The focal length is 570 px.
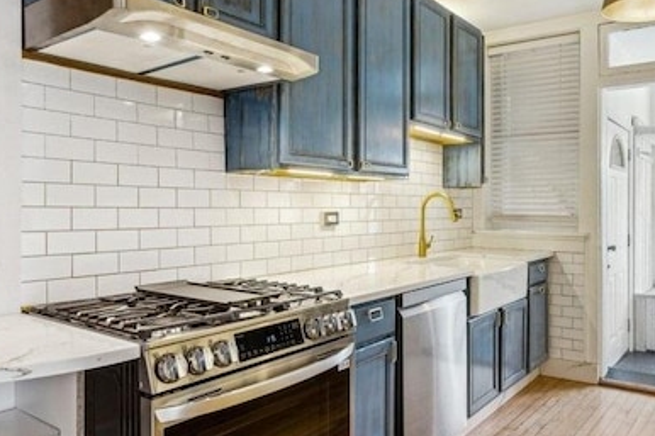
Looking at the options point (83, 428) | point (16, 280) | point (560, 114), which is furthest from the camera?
point (560, 114)

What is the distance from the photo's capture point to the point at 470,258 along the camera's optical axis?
373 cm

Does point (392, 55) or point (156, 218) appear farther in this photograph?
point (392, 55)

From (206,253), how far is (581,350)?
292 cm

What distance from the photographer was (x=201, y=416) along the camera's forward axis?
63.0 inches

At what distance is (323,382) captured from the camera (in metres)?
2.02

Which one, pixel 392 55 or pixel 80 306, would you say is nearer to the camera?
pixel 80 306

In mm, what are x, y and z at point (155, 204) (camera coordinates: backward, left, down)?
(-2367, 685, -56)

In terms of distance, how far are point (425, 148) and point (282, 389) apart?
8.51 ft

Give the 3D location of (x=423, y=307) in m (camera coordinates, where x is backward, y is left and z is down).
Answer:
(-2.67, -0.46, 0.43)

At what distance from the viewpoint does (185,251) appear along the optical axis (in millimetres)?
2486

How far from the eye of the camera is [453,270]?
3.03 meters

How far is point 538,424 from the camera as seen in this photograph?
3.28 metres

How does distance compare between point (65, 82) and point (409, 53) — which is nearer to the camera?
point (65, 82)

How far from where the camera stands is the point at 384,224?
144 inches

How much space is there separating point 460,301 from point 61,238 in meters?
1.89

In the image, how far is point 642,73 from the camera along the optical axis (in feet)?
12.2

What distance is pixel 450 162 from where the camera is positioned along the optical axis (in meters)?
4.22

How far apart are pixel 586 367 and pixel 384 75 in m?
2.63

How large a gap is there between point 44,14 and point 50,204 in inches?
24.4

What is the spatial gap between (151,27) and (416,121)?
1.92 meters

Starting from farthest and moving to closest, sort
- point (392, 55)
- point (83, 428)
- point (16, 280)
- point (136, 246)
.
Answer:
point (392, 55)
point (136, 246)
point (16, 280)
point (83, 428)

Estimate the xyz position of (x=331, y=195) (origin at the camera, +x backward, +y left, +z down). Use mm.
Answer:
(-3266, -32, -128)
